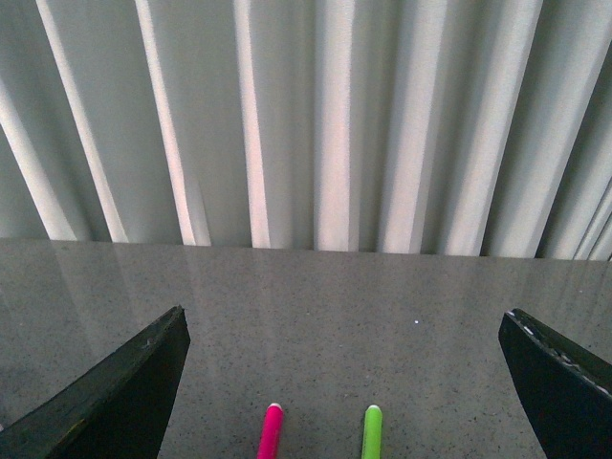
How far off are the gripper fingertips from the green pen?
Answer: 0.305 m
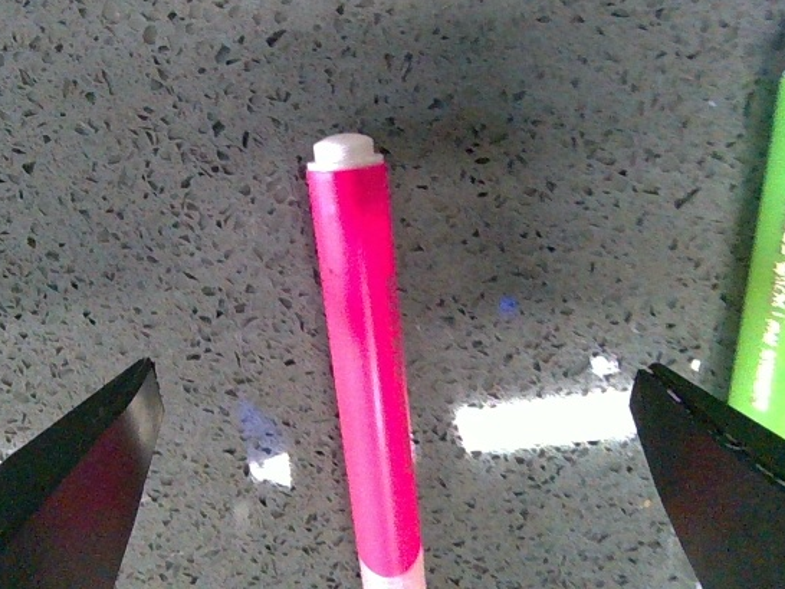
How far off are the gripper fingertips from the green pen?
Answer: 0.084 m
